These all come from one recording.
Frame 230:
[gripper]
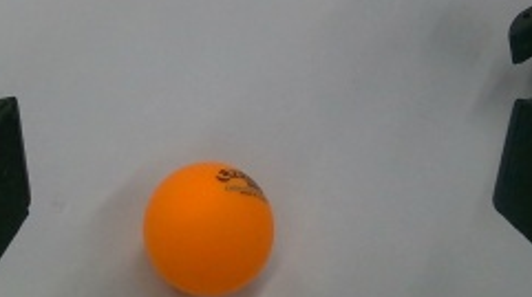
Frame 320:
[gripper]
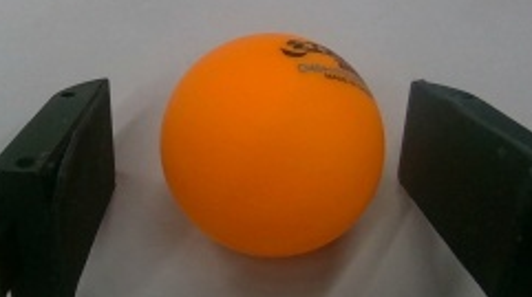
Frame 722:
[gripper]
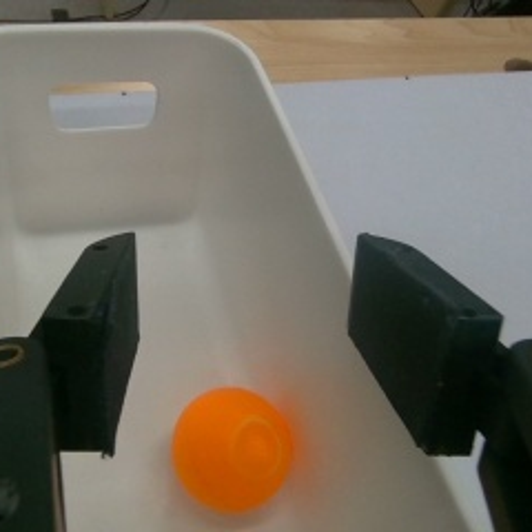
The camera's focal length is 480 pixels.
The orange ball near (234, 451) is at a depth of 171 mm.
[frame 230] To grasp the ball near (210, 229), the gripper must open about 38 mm.
